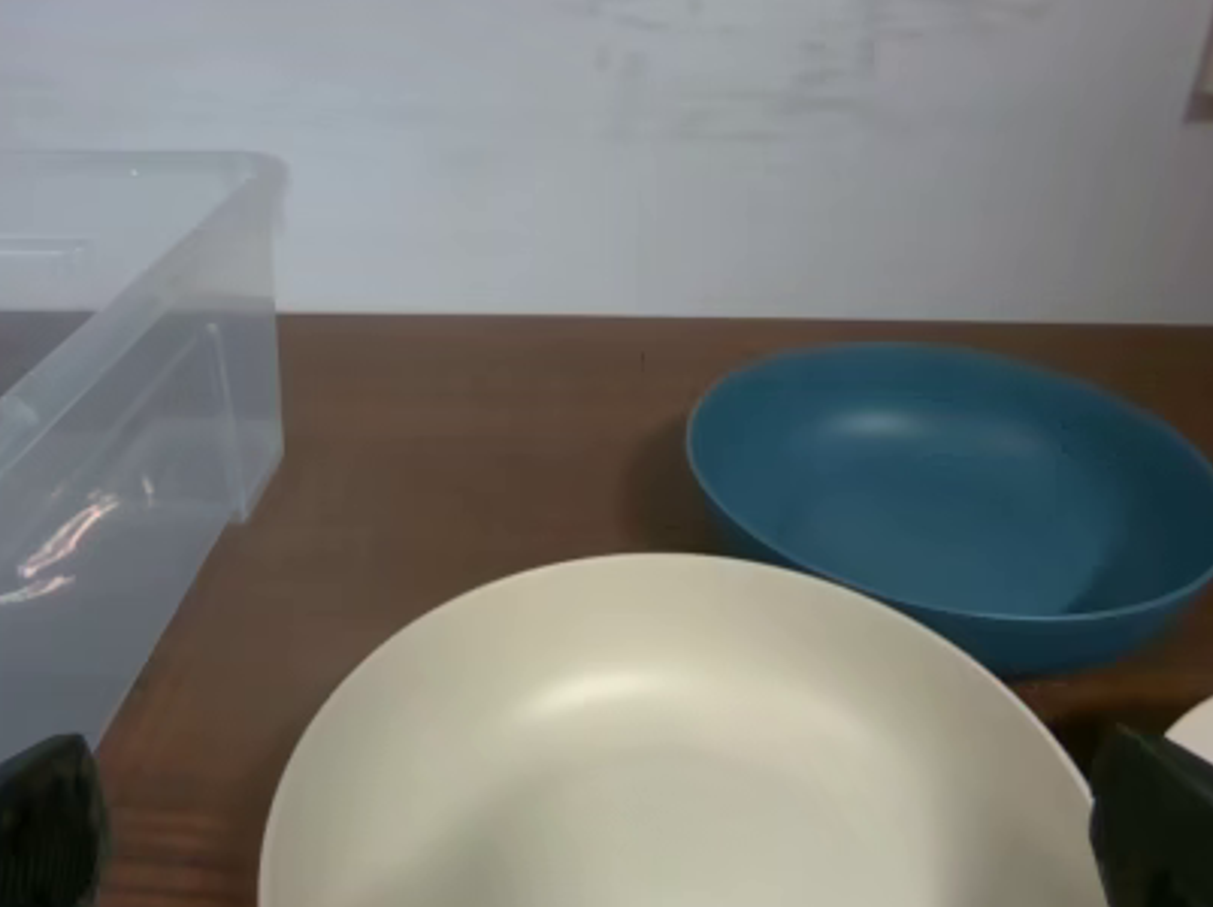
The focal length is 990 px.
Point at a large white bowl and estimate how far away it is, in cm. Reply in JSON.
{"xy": [660, 769], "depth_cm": 30.3}
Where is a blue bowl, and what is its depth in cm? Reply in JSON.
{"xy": [924, 473], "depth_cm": 45.6}
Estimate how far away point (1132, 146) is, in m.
0.559
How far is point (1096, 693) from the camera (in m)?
0.337
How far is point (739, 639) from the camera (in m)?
0.316
